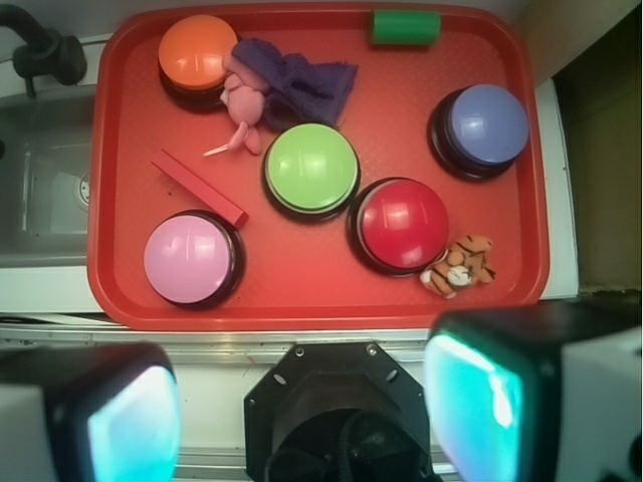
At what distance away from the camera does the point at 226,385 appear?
0.30 metres

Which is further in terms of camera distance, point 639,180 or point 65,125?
point 65,125

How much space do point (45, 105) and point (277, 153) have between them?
0.848 ft

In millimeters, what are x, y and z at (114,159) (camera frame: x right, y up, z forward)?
(-179, 81, 302)

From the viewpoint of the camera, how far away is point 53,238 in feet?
1.01

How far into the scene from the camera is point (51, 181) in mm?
313

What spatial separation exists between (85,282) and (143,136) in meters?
0.15

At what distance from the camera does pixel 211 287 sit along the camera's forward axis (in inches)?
10.55

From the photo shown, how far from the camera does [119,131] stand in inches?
12.05

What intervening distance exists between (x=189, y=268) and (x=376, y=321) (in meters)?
0.16

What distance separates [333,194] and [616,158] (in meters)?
0.25

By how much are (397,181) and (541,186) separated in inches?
5.43

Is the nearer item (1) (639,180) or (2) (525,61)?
(1) (639,180)

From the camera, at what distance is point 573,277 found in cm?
30.1

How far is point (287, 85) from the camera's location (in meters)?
0.26

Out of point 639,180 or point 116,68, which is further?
point 116,68

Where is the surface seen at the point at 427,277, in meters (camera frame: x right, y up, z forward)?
(0.106, -0.028, 0.287)

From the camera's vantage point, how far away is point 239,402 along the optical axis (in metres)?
0.29

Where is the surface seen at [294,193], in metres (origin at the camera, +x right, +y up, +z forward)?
(-0.009, 0.043, 0.270)

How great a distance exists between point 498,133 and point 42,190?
16.93 inches

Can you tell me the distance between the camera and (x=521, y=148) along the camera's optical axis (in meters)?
0.27
